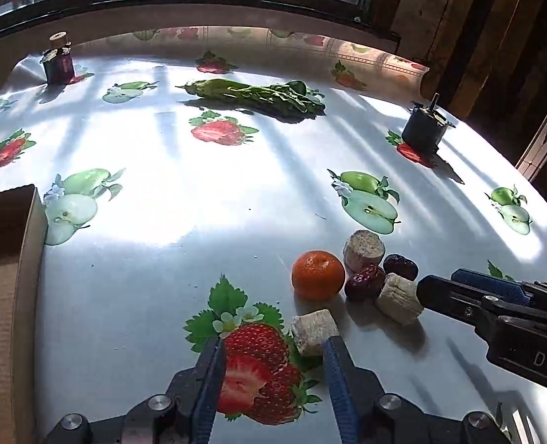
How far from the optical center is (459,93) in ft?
3.526

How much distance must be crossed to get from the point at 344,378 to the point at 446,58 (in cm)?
153.8

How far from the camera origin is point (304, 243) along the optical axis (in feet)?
0.710

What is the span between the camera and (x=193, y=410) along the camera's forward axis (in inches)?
2.62

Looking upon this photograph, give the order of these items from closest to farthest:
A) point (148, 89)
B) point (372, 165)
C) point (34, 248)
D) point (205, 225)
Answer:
point (34, 248), point (205, 225), point (372, 165), point (148, 89)

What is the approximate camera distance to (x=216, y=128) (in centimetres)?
31.7

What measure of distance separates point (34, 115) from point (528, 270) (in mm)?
665

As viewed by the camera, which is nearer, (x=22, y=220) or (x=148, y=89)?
(x=22, y=220)

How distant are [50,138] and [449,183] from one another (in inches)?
19.13

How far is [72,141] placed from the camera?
0.878ft

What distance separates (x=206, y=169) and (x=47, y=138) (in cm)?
20.7

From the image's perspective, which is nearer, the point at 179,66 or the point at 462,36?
the point at 179,66

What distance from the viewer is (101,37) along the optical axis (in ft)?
2.737

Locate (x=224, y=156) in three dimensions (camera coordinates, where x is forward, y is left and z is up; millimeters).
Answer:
(278, 45, 62)

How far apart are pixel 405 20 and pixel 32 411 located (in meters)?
1.539

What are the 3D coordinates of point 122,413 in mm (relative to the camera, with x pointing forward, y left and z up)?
(113, 75, -91)

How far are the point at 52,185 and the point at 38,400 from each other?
18.4 cm

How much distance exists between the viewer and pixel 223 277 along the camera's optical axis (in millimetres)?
183

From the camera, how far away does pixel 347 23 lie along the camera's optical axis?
1021mm

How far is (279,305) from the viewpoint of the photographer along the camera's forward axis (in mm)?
176

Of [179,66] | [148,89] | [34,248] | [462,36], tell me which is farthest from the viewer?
[462,36]

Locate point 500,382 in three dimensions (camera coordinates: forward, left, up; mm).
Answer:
(157, -172, -113)

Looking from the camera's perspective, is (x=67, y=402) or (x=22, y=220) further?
(x=22, y=220)
